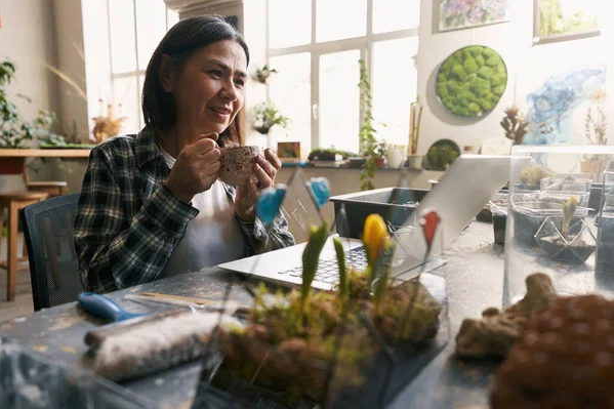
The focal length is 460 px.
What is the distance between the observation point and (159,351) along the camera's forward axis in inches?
17.9

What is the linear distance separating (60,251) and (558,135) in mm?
2642

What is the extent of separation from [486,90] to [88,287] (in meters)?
2.63

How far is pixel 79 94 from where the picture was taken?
5535mm

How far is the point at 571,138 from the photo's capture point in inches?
104

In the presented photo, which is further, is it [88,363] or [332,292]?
[332,292]

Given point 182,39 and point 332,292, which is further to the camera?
point 182,39

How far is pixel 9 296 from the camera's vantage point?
2.81 meters

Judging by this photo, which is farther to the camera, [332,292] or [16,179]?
[16,179]

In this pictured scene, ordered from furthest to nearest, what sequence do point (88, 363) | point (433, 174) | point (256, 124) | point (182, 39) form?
point (256, 124) > point (433, 174) > point (182, 39) > point (88, 363)

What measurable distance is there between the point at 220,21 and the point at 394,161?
2.28 m

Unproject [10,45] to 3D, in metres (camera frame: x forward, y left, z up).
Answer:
(5.21, 3.35, 1.80)

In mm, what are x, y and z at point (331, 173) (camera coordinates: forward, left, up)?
(3664, -196, 244)

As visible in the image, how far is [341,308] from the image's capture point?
433mm

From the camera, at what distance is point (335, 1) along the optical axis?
3.87 metres

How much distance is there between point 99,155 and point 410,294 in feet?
3.13

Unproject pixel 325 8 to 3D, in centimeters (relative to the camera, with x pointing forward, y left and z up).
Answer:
(391, -16, 166)

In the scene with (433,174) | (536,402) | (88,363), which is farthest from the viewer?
(433,174)

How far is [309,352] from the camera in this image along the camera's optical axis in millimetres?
348

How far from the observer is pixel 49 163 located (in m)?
5.73

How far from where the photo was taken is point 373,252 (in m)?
0.42

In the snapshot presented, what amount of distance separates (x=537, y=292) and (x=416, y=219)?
158mm

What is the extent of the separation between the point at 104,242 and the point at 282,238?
0.40m
